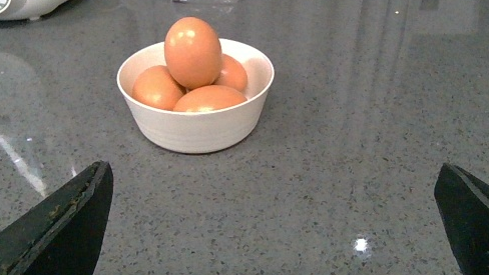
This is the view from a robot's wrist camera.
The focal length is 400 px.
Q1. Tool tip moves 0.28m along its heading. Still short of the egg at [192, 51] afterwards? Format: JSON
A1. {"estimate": false}

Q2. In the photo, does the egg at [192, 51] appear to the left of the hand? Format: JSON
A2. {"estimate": true}

